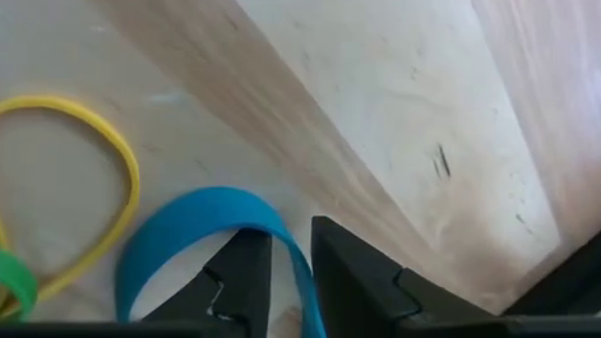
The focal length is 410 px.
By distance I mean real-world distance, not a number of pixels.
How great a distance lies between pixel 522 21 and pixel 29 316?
139mm

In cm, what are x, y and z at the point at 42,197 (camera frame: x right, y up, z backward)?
(-5.3, -0.6, -8.0)

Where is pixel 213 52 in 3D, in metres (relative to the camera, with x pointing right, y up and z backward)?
(-0.017, 0.023, -0.081)

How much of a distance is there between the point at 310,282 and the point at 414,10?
7.5 cm

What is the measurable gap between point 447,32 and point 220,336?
3.59 inches

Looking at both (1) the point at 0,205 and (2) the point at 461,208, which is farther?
(2) the point at 461,208

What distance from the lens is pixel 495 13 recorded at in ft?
0.34

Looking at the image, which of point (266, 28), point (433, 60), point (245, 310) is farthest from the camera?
point (433, 60)

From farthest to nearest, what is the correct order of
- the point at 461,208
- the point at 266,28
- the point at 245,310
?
the point at 461,208
the point at 266,28
the point at 245,310

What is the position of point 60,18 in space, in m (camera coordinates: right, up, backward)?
(-0.042, 0.026, -0.068)

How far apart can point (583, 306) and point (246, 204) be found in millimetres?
154

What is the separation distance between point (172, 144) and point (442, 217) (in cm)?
8.6

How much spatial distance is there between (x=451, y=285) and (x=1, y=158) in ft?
0.46

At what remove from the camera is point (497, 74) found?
0.374 ft

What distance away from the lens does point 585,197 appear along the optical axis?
0.517 ft

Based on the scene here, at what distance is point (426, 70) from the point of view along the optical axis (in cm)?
10.4

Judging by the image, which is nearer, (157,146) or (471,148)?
(157,146)

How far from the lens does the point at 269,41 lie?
3.34 inches

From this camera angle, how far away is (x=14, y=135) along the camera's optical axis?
0.239 feet

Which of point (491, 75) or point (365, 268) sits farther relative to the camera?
point (491, 75)

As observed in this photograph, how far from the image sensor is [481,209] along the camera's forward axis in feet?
0.45

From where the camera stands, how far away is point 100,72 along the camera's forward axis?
74 millimetres

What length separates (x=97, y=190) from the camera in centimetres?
8.4
